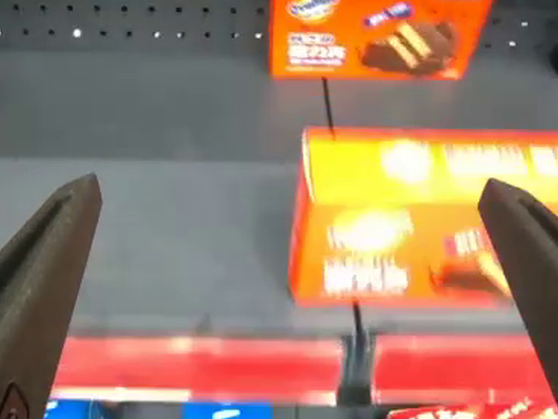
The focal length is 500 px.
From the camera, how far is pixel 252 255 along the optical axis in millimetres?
334

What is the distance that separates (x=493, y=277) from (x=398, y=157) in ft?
0.331

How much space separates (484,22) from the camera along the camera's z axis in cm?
47.8

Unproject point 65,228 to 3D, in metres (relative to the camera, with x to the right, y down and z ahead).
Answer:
(-0.045, 0.004, 0.104)

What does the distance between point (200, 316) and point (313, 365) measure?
0.075 metres

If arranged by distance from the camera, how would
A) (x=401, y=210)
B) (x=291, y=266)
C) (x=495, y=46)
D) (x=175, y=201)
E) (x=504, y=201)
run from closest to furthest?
(x=504, y=201)
(x=401, y=210)
(x=291, y=266)
(x=175, y=201)
(x=495, y=46)

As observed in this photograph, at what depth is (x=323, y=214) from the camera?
24.2 centimetres

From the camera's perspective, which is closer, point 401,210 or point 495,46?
point 401,210

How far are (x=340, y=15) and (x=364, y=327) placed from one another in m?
0.268

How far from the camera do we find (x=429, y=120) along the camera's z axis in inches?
16.84

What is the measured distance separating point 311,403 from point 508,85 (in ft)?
1.102

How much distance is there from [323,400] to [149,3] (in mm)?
368

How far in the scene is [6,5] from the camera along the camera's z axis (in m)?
0.443

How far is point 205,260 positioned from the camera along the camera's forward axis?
1.080ft

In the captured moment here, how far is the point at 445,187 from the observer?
23.8cm

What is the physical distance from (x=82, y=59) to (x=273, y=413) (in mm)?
526

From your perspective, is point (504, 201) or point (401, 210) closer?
point (504, 201)

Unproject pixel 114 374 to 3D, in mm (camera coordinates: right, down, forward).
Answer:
(-100, 100, 299)

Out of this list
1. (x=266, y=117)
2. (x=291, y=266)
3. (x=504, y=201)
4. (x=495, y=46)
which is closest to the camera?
(x=504, y=201)

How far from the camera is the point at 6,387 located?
0.076 m

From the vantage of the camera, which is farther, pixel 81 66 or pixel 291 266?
pixel 81 66

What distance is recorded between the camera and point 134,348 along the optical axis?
290 mm

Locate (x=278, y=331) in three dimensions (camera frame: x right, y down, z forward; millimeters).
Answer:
(-1, 74, 301)
